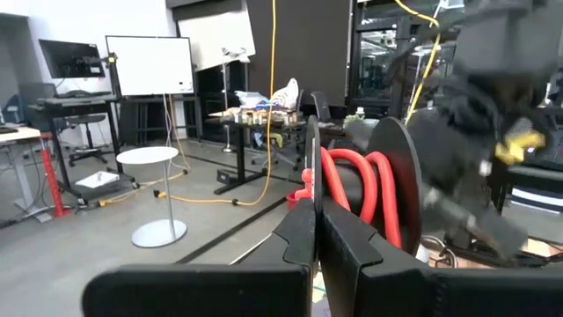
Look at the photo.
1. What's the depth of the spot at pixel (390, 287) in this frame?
4.4 cm
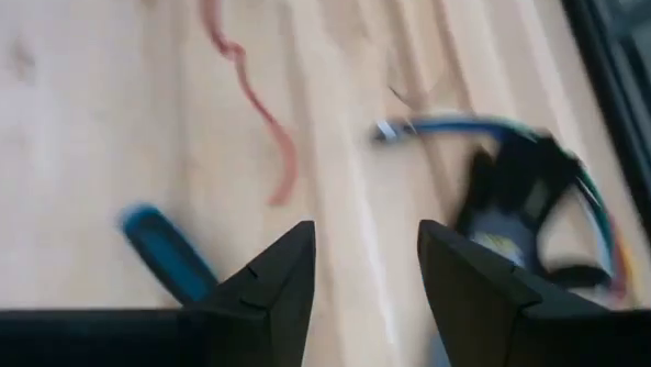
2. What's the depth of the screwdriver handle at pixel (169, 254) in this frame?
25.7 cm
